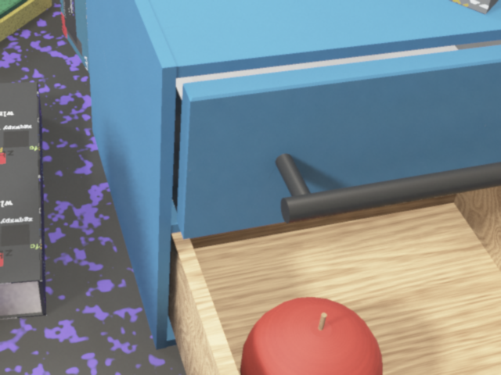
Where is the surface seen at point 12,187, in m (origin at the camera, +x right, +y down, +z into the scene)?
(-0.142, 0.000, 0.504)

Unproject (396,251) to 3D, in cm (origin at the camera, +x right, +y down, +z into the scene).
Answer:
(9.0, 4.0, 52.5)

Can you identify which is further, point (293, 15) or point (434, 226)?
point (434, 226)

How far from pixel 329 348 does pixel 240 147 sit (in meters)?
0.103

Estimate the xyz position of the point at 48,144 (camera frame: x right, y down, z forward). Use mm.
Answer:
(-138, -29, 580)

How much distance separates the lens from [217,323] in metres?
0.391

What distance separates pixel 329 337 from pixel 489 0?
17.0 centimetres

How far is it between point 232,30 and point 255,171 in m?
0.063

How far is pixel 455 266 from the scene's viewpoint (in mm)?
520

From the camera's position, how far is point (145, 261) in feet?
1.485

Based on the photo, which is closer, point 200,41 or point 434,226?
point 200,41

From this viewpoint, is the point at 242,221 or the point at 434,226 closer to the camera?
the point at 242,221

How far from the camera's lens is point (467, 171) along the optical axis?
1.228ft

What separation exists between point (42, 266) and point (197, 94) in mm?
183

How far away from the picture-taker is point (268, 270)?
504 millimetres

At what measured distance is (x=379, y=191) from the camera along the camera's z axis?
36.1 cm

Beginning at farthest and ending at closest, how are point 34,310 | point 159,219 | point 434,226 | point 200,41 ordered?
1. point 434,226
2. point 34,310
3. point 159,219
4. point 200,41

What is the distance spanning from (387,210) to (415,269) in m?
0.047

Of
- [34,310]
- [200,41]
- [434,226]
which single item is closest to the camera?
[200,41]

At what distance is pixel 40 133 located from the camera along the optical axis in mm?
556

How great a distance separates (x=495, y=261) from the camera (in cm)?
52.3

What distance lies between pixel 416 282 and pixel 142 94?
21.6 centimetres

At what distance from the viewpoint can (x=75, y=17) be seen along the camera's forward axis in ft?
2.074
